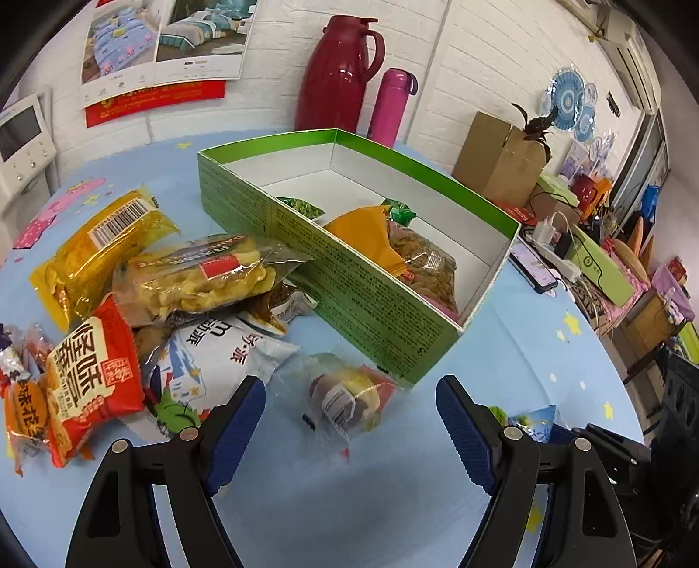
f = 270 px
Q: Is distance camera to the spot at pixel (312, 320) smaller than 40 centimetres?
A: yes
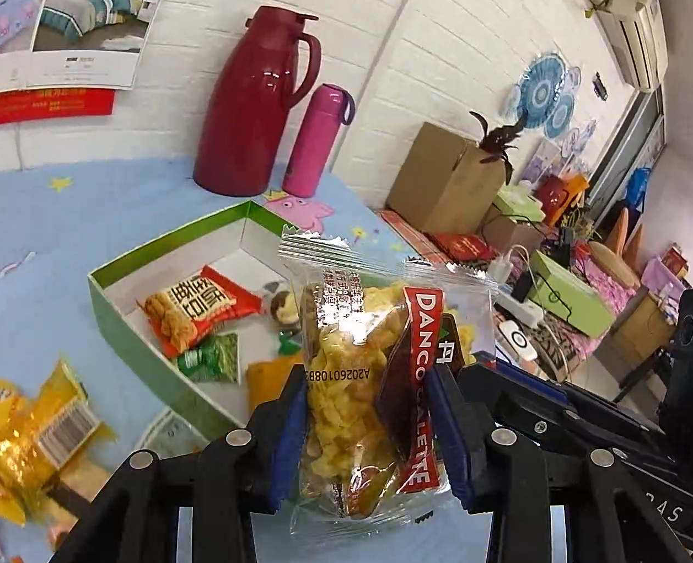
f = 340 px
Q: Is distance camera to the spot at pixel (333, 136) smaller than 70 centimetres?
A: yes
